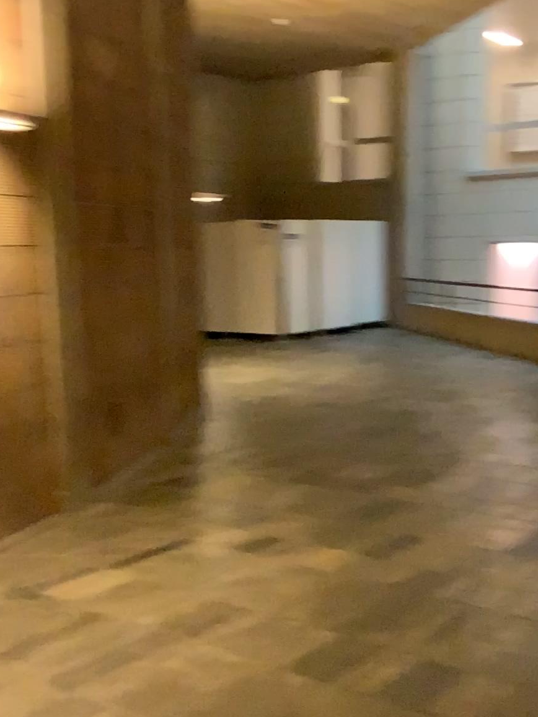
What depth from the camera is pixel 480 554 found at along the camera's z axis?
481cm

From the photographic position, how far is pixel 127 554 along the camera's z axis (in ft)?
16.1

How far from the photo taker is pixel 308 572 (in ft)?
15.1

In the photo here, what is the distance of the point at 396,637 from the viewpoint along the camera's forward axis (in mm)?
3841

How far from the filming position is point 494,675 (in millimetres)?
3490

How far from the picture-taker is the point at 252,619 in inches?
160
